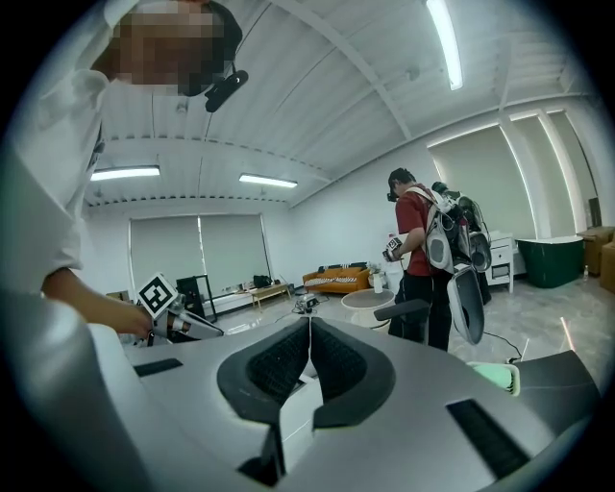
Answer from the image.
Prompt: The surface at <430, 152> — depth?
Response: Depth: 186 centimeters.

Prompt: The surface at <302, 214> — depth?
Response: Depth: 431 centimeters.

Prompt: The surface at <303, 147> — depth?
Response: Depth: 221 centimeters.

